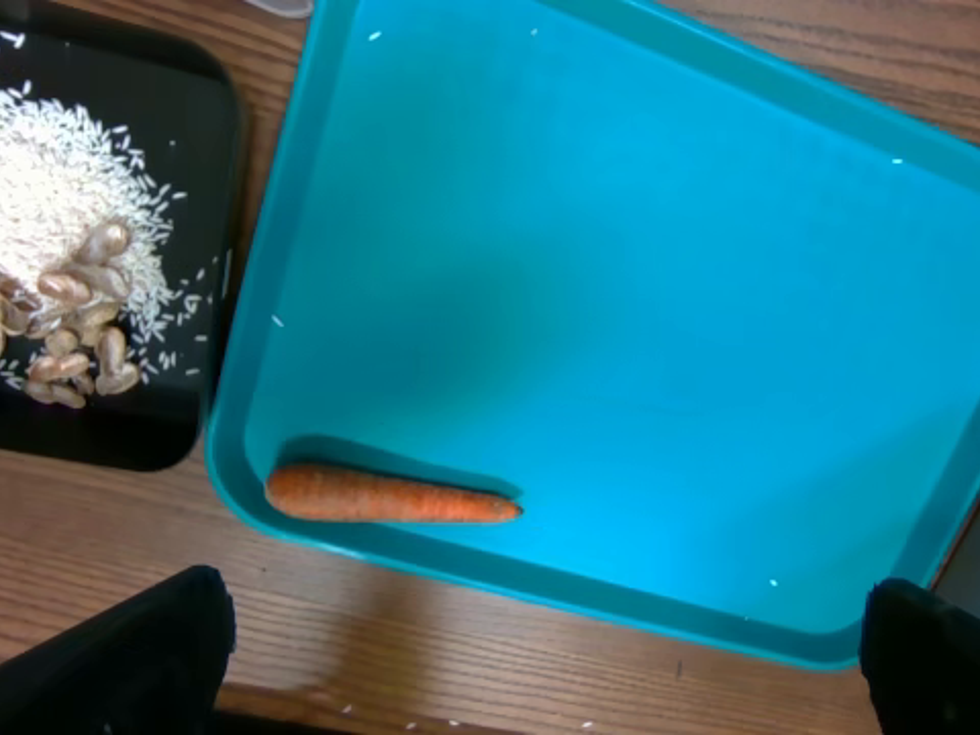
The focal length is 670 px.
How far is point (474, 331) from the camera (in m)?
0.34
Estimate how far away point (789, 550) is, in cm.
39.4
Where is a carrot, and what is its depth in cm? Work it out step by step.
Pixel: (313, 491)
Edges: (266, 489), (512, 503)
Size in the image = sqrt((512 - 266)^2 + (503 - 489)^2) = 246 px
Actual size ≈ 12.4 cm
Depth = focal length * actual size / size in the image = 670 * 12.4 / 246 = 33.8 cm
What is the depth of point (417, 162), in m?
0.31
